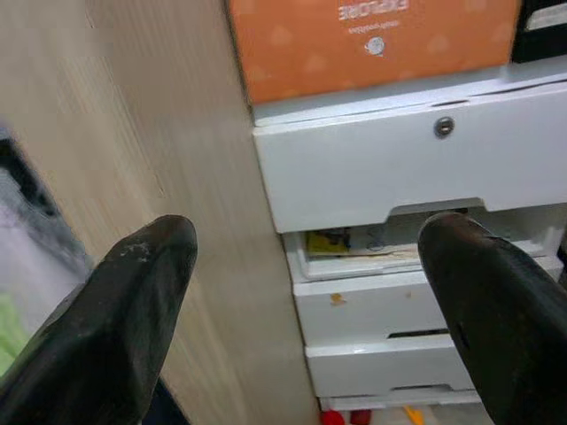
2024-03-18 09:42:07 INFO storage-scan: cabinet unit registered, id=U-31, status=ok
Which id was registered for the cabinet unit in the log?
The registered id is U-31.

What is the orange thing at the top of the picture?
A box with white printing.

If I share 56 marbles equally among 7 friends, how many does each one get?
Each friend gets 8 marbles.

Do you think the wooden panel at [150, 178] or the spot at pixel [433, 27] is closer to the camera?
That would be the wooden panel at [150, 178].

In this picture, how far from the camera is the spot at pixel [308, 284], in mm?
The depth is 576 millimetres.

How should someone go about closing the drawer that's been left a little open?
Push its front gently inward.

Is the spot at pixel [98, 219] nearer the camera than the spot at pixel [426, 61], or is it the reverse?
The nearer one is the spot at pixel [98, 219].

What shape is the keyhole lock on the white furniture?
The lock is round.

